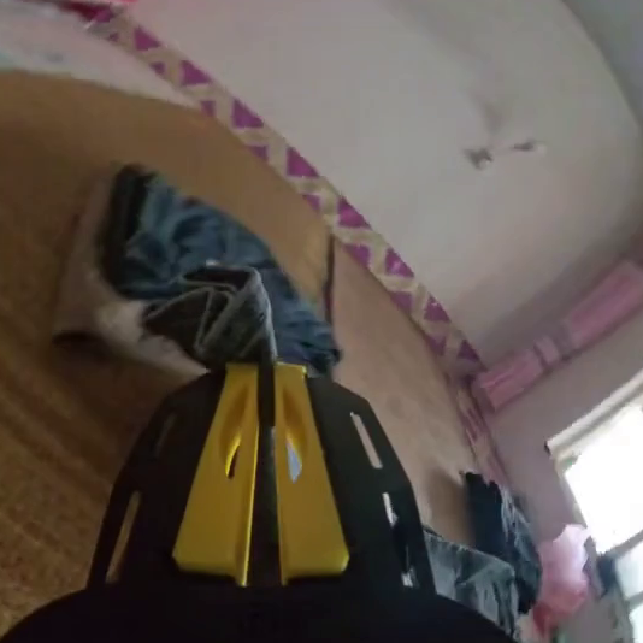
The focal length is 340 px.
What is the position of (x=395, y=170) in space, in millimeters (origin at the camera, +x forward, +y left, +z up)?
(1897, -447, 882)

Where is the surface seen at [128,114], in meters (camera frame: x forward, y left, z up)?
(0.822, 0.553, 0.645)

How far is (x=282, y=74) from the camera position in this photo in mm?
1637

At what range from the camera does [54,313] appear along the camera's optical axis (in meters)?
0.293

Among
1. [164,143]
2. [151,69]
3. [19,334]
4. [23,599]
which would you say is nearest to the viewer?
[23,599]

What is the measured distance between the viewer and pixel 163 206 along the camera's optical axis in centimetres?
42.0

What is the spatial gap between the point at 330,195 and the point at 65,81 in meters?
1.509

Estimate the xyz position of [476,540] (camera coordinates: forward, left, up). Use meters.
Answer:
(0.837, -0.487, -0.628)

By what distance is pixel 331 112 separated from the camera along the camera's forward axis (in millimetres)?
1749

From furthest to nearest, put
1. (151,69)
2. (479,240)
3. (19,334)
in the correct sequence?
(479,240) → (151,69) → (19,334)

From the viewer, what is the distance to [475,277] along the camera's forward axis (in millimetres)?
2175

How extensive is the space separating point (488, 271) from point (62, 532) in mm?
2421

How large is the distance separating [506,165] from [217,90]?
5.674ft

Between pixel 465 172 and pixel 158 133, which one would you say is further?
pixel 465 172

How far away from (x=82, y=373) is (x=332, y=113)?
1938mm

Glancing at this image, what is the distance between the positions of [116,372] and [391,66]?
2064 mm

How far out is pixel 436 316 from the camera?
2308 millimetres

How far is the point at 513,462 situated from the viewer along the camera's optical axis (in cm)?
183.2

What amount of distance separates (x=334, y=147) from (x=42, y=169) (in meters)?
1.698

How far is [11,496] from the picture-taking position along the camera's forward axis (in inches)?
6.38

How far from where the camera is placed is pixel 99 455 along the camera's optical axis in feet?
0.806

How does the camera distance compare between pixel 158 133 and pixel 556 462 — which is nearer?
pixel 158 133

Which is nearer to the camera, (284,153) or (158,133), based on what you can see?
(158,133)
